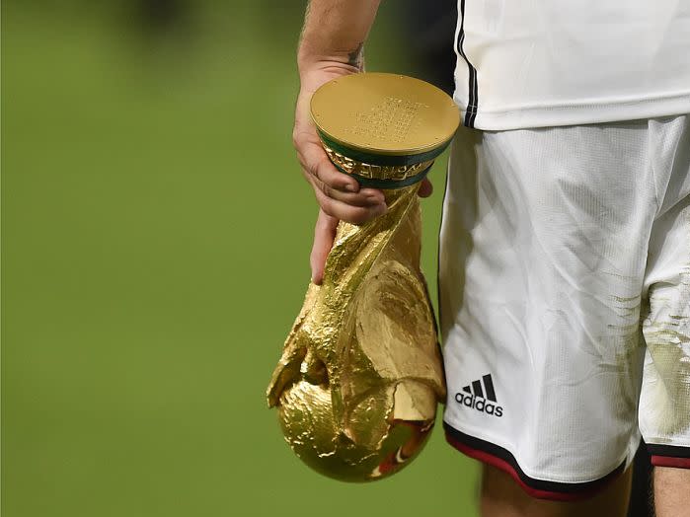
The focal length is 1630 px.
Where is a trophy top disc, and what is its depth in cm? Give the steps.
Pixel: (385, 113)
Opposite edges: (310, 108), (458, 121)
Apparent span = sqrt((458 - 310)^2 + (121 - 108)^2) = 149 px
Real span: about 13.0 cm
Distance from the camera = focal length * real span / apparent span = 1630 * 13.0 / 149 = 142.2 cm
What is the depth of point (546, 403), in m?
1.45
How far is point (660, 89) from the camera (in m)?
1.33
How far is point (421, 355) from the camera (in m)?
1.54
